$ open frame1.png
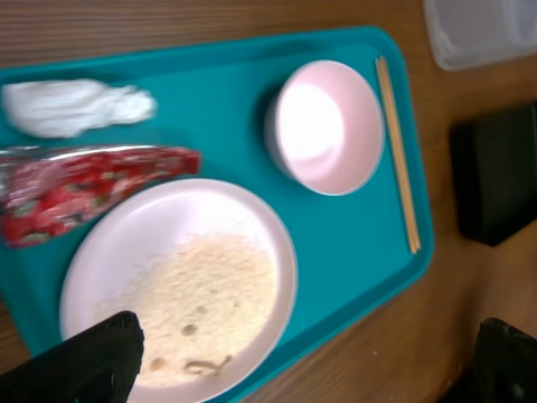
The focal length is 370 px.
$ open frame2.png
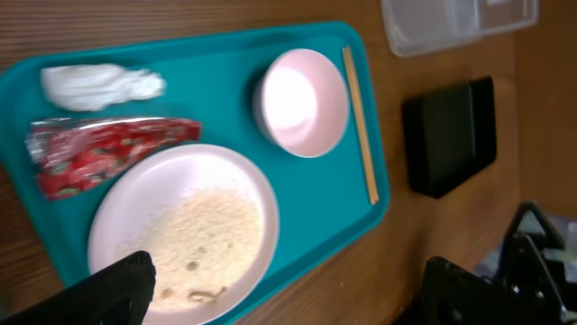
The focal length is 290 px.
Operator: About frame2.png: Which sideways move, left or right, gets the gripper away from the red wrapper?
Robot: Right
